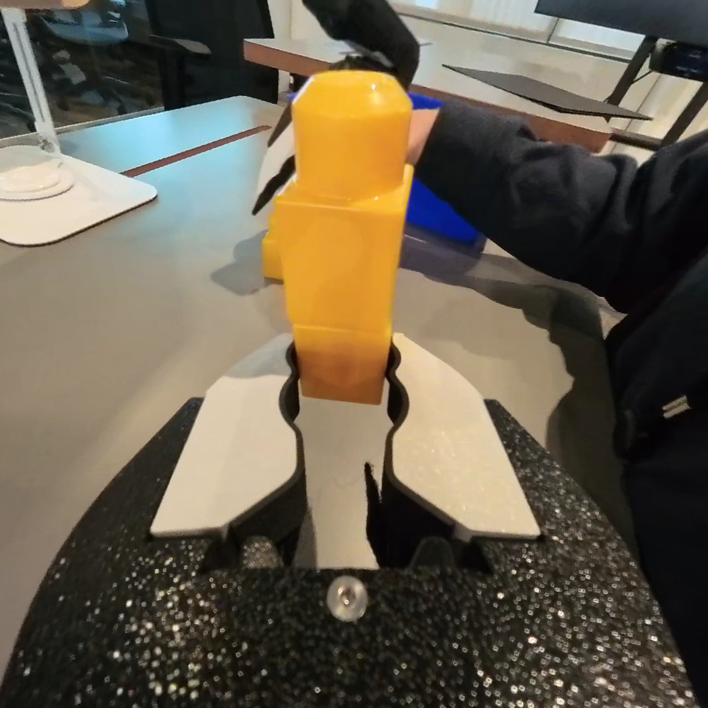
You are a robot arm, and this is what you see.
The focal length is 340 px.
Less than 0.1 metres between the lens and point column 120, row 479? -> Yes
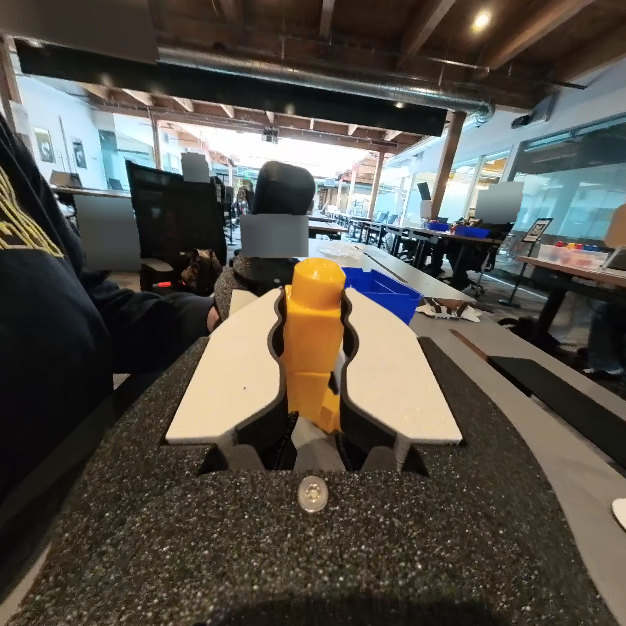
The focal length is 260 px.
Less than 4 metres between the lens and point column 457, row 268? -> Yes
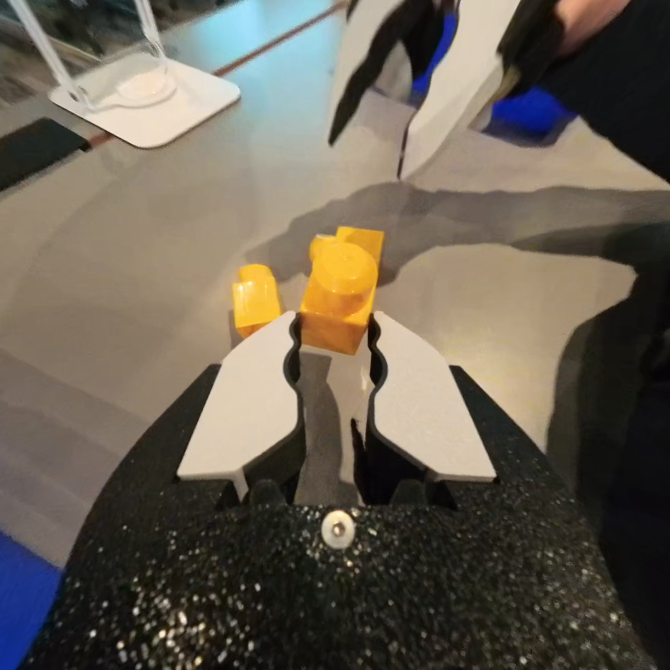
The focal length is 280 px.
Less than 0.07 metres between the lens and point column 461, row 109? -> No
